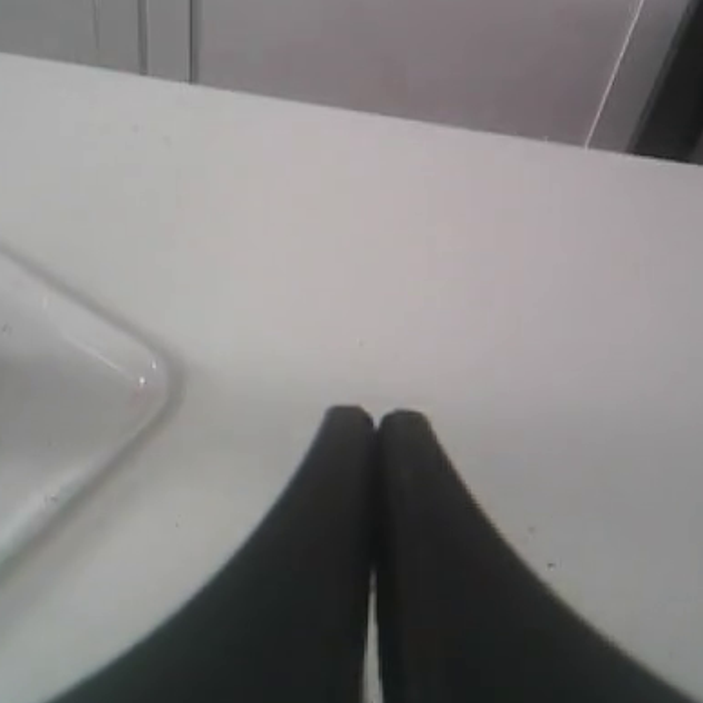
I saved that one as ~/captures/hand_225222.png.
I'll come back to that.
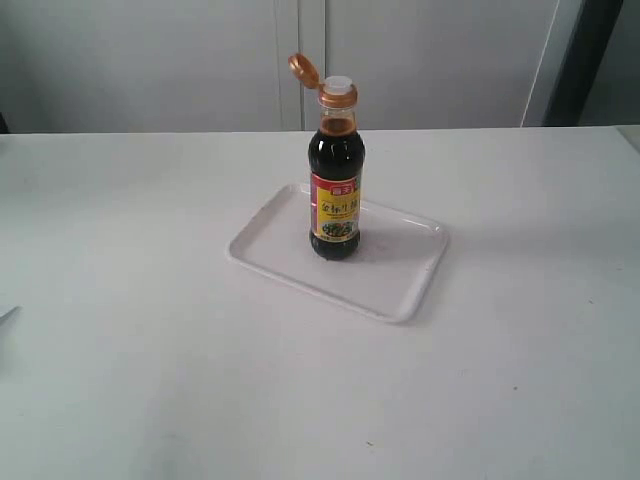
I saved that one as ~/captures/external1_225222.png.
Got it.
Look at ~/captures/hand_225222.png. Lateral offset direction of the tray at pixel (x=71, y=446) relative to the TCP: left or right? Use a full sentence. To grasp the tray at pixel (x=71, y=446), the jaws have to slide left.
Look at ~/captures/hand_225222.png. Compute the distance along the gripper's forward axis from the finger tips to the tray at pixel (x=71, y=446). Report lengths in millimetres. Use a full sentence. Moving straight along its axis, the tool tip reaches the level of the tray at pixel (x=71, y=446) after 287 mm.
